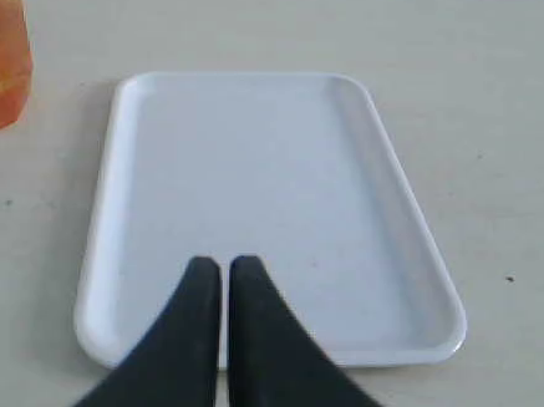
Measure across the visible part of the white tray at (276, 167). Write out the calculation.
True size: about 20.0 cm
Edge pixels: (92, 219), (423, 219)
Size in pixels = 423 - 92 = 331 px
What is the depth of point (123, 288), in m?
0.329
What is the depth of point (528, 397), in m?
0.292
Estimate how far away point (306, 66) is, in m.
0.532
